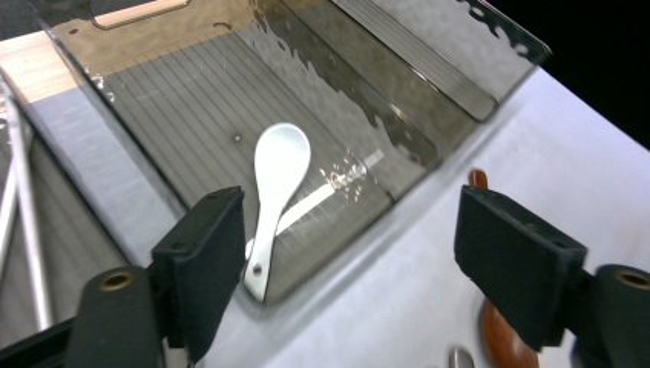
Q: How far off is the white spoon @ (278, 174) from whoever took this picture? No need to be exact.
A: 10 in.
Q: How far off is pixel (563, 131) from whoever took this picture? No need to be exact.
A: 15 in.
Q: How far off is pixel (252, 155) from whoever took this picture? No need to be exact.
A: 11 in.
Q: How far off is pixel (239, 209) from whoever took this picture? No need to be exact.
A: 4 in.
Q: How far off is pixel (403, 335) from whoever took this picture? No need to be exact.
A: 9 in.
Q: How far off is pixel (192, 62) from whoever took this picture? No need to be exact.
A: 12 in.
